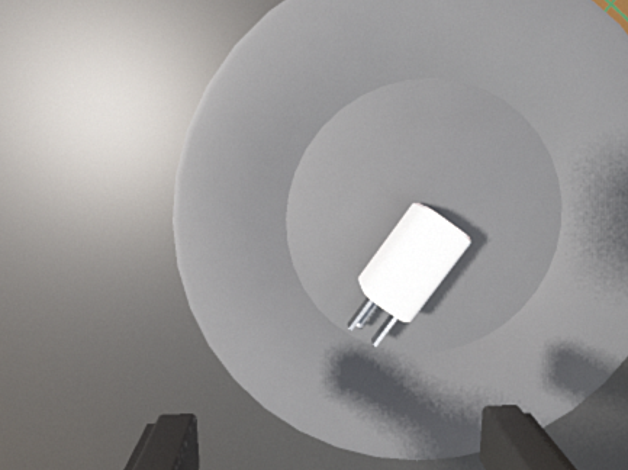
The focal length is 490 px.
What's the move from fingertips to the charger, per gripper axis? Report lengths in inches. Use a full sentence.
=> The arm brings its fingertips to the charger by translating the gripper 1.3 inches right, 1.0 inches up and 2.8 inches forward.
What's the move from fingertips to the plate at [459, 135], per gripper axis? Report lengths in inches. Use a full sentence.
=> The arm brings its fingertips to the plate by translating the gripper 2.4 inches right, 3.0 inches up and 4.0 inches forward.
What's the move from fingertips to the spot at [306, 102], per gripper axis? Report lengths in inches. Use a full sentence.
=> The arm brings its fingertips to the spot at [306, 102] by translating the gripper 0.3 inches left, 3.6 inches up and 3.9 inches forward.
